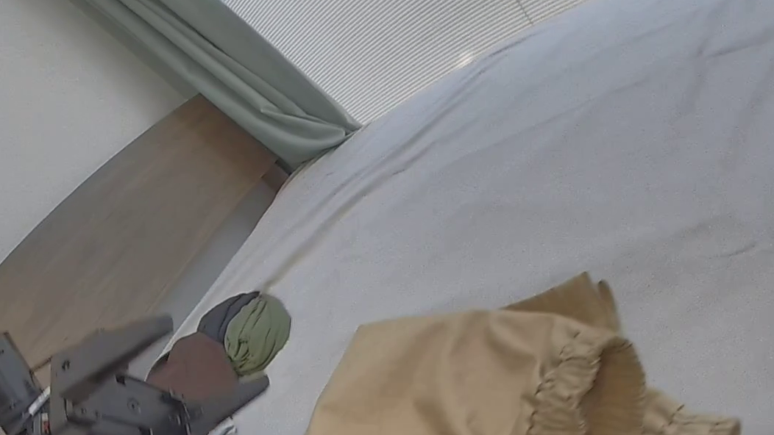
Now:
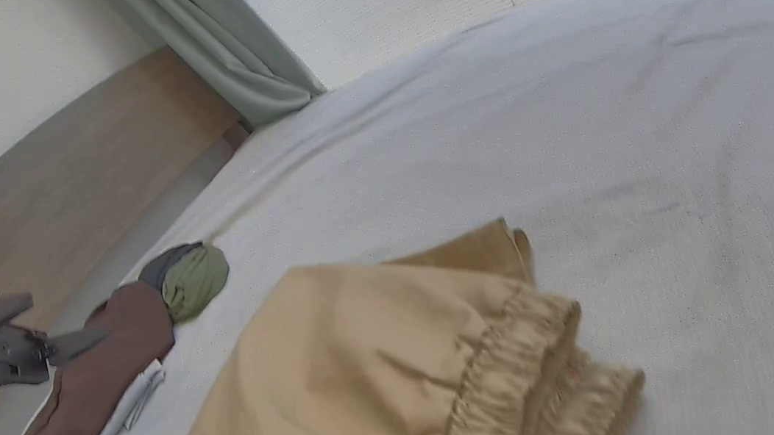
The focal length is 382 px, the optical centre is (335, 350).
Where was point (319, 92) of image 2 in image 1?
[353, 128]
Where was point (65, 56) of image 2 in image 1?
[100, 111]
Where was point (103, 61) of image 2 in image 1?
[139, 114]
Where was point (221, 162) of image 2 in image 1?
[263, 205]
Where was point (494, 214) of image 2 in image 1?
[573, 265]
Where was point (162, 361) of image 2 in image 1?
[233, 418]
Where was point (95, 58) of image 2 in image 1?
[130, 111]
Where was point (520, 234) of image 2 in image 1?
[604, 286]
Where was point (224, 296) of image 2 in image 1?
[289, 348]
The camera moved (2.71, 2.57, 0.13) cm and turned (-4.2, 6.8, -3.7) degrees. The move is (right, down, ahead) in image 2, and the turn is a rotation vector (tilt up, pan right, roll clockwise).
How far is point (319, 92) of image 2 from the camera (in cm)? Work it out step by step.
Match in image 1: (353, 128)
Lens distortion: too large to triangulate
Depth by eye ≈ 112.7 cm
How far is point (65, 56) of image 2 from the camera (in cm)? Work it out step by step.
Match in image 1: (100, 111)
Lens distortion: too large to triangulate
Depth by eye ≈ 83.8 cm
